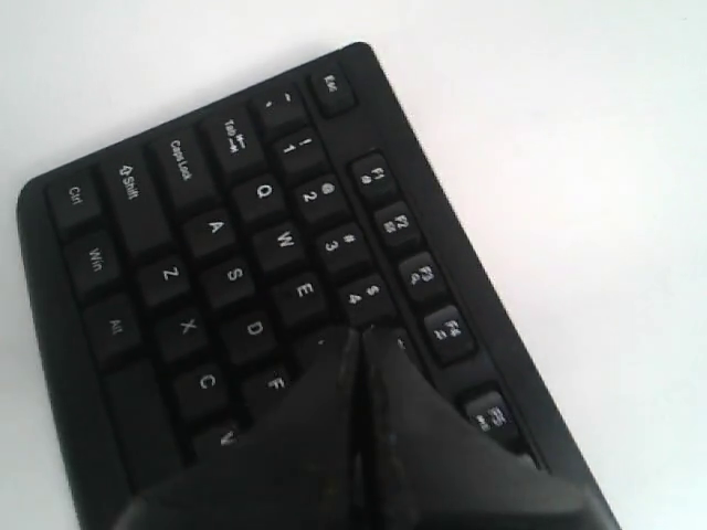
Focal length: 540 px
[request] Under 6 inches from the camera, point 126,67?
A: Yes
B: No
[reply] B: No
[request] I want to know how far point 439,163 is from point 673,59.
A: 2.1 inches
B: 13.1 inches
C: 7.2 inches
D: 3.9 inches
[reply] D: 3.9 inches
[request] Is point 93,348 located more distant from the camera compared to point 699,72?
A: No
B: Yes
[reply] A: No
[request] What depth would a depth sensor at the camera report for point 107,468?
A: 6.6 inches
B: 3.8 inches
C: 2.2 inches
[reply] A: 6.6 inches
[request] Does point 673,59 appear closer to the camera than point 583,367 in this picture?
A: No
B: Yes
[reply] A: No
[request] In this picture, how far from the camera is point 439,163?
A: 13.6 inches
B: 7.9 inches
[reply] B: 7.9 inches
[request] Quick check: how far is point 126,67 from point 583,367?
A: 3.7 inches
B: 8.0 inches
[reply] B: 8.0 inches
